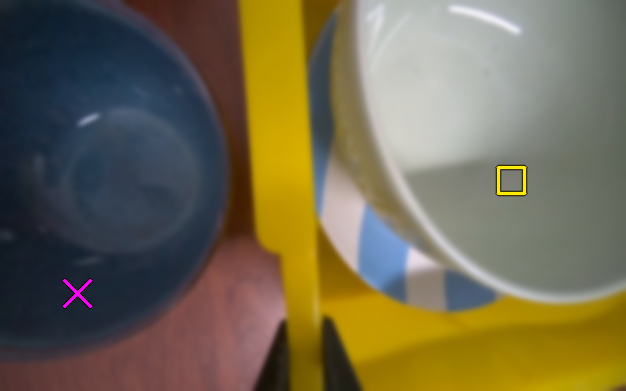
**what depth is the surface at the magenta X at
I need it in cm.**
11.4 cm

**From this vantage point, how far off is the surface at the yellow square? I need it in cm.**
11.4 cm

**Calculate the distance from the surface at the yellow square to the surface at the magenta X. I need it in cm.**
23.2 cm

